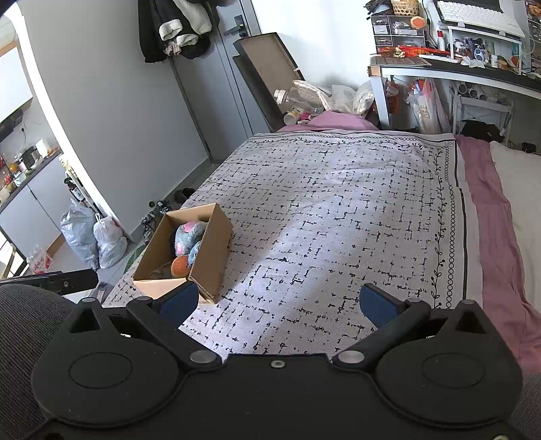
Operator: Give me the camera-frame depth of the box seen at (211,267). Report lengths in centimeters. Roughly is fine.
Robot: 47 cm
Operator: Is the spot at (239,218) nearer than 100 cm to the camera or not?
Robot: yes
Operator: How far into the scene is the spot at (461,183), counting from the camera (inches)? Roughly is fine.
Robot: 20 in
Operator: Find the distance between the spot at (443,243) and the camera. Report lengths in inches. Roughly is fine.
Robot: 16 in
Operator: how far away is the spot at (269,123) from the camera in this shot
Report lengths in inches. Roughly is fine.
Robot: 42 in
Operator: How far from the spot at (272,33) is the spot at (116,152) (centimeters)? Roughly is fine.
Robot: 116 cm
